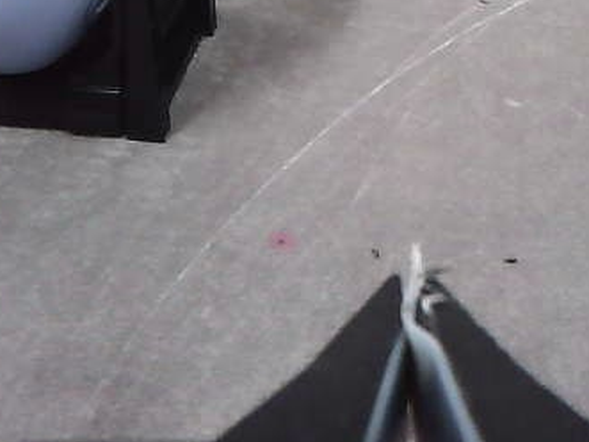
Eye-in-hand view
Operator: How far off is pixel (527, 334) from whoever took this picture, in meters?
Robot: 0.280 meters
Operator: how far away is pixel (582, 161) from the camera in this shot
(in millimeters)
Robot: 358 millimeters
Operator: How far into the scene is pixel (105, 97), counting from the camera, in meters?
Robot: 0.361 meters
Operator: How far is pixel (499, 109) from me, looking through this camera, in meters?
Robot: 0.393 meters
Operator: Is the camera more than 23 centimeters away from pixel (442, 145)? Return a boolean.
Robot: true
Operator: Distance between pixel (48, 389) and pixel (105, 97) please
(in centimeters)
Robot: 14.1 centimeters
